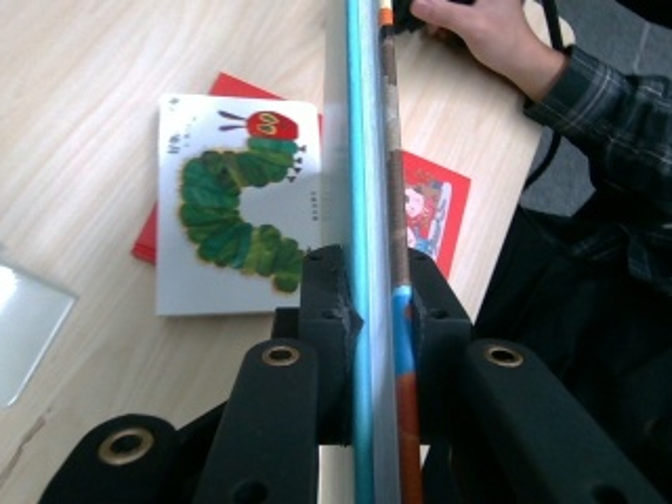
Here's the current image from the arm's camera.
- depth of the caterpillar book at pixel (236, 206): 347 millimeters
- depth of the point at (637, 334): 428 millimeters
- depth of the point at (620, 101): 437 millimeters
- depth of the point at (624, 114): 438 millimeters
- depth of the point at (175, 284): 319 millimeters
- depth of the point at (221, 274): 329 millimeters
